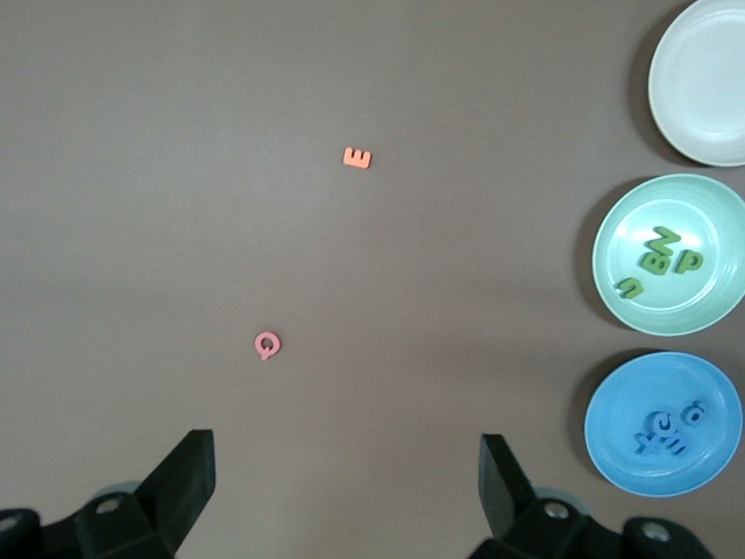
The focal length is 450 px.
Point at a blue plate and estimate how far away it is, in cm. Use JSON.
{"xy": [664, 422], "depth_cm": 59.0}
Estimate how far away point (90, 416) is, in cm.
63.3
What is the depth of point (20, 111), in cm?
57.9
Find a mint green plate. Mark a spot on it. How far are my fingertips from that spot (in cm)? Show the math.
Where the fingertips would meet: pixel (347, 455), depth ≈ 16.4 cm
Mint green plate: pixel (668, 253), depth ≈ 56.2 cm
Ahead = object depth − fingertip depth = 56.2 − 16.4 = 39.8 cm
Right of the fingertips ≈ 37.8 cm
Down from the fingertips ≈ -10.1 cm
Distance = √(ahead² + right² + down²) = √(39.8² + 37.8² + (-10.1)²) = 55.8 cm
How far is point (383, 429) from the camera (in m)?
0.617
